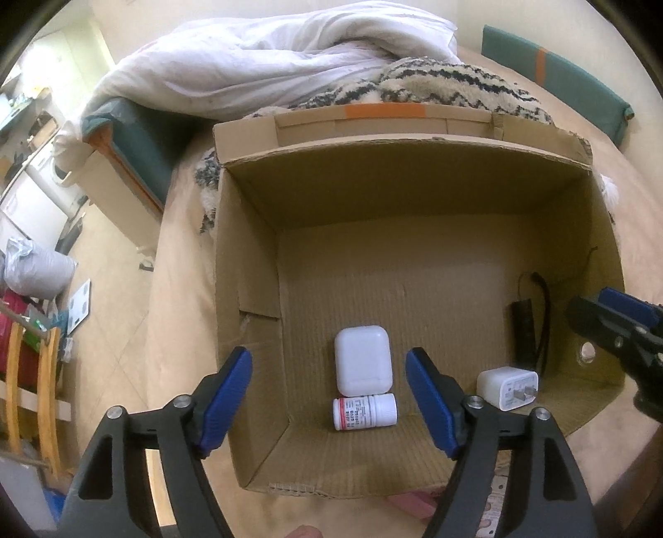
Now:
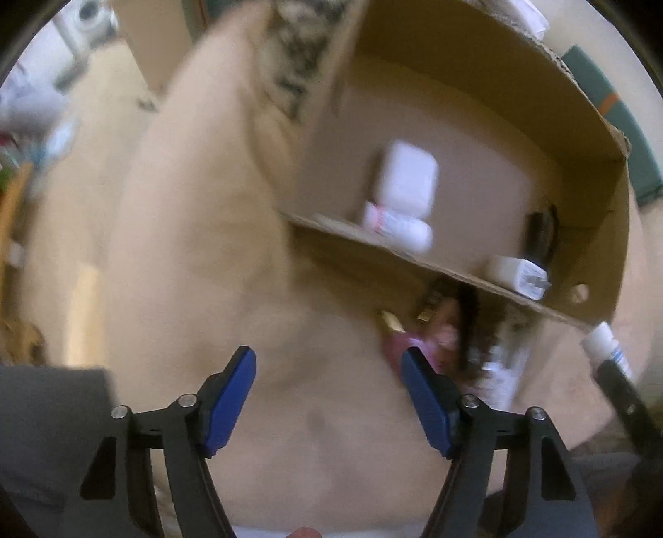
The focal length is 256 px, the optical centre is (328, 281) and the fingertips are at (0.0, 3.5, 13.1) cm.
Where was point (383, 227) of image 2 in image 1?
[349, 421]
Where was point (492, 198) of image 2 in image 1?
[459, 321]
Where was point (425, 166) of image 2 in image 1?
[374, 341]
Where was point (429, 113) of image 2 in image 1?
[373, 269]
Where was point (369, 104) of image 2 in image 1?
[306, 292]
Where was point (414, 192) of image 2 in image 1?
[368, 376]
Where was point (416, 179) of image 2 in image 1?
[368, 361]
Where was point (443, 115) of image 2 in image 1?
[385, 261]
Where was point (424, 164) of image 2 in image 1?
[373, 339]
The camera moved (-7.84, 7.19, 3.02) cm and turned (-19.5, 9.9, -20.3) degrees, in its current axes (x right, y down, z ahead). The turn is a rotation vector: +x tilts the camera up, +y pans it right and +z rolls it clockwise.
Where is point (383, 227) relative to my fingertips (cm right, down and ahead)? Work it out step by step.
Match in image 1: (349, 421)
Lens distortion: significant, but it mostly cancels in the depth
Without the rotation = (349, 421) rotated by (19.5, -9.9, 20.3) degrees = (275, 316)
Disparity in x = 275 - 383 = -108 px
Pixels from centre = 275 - 328 = -53 px
Depth = (focal length * move right - pixels from centre * move ahead) / disparity = (256 * (-7.84) - (-53) * 3.02) / (-108) = (-2007.04 - (-160.06)) / (-108) = -1846.98 / (-108) = 17.1 cm
Right of the camera ≈ 3.7 cm
Down from the camera ≈ -3.8 cm
From the fingertips = (right, down, depth) - fingertips = (3.7, -3.8, 17.1) - (0.0, 3.5, 13.1) = (3.7, -7.3, 4.0) cm
Between the fingers? no
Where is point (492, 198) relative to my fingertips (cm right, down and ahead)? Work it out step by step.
Match in image 1: (459, 321)
Lens distortion: too large to triangulate
Depth ≈ 19.2 cm
Right of the camera ≈ 15.1 cm
Down from the camera ≈ -7.7 cm
From the fingertips = (right, down, depth) - fingertips = (15.1, -7.7, 19.2) - (0.0, 3.5, 13.1) = (15.1, -11.2, 6.1) cm
Between the fingers? no
